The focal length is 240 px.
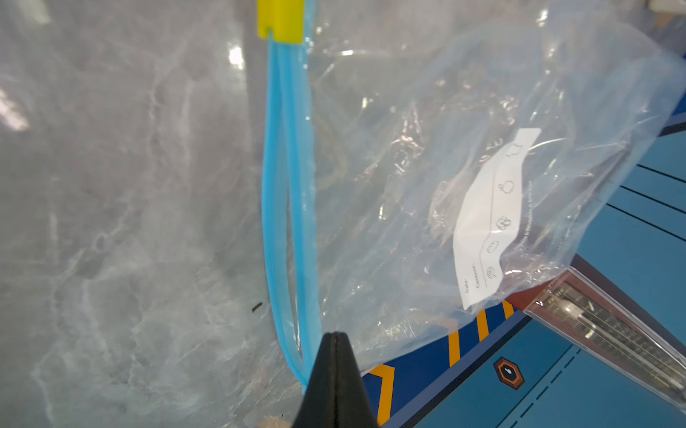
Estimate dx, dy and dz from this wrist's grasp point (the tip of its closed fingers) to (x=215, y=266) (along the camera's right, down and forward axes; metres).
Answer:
(-0.056, -0.026, 0.015)

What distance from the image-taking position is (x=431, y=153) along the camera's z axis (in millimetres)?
139

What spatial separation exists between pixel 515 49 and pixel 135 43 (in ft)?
0.55

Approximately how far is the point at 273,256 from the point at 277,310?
1.71 inches

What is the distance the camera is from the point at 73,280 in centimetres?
8.3

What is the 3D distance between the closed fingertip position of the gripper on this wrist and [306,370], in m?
0.11

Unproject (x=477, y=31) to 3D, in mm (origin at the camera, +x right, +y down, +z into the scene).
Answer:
(66, -76, 111)

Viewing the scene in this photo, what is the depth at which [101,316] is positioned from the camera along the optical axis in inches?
3.78

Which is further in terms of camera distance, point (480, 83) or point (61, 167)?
point (480, 83)

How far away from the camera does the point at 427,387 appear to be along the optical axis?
1.362 feet

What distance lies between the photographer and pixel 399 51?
9.7 centimetres

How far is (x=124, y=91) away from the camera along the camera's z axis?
0.06 metres

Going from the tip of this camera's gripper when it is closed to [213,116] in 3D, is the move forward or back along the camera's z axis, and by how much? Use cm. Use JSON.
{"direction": "back", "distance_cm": 1.8}

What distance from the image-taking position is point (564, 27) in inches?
5.41

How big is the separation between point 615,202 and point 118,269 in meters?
0.65

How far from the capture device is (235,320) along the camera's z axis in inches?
5.40

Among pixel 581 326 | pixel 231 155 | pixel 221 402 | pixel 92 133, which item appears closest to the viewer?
pixel 92 133

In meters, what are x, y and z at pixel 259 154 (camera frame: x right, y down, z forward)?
(-0.029, -0.019, 0.091)

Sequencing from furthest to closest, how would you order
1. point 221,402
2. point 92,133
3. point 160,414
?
point 221,402, point 160,414, point 92,133

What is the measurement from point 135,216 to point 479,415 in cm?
52.8

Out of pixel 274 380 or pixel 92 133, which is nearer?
pixel 92 133

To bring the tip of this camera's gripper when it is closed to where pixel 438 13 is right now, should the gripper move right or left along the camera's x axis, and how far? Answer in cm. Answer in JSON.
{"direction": "right", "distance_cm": 4.1}

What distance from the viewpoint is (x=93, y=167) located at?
0.07 meters

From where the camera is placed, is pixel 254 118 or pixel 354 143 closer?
pixel 254 118

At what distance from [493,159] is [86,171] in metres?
0.20

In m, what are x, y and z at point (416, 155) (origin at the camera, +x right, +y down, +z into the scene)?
(0.045, -0.028, 0.134)

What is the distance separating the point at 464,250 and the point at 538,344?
1.539 ft
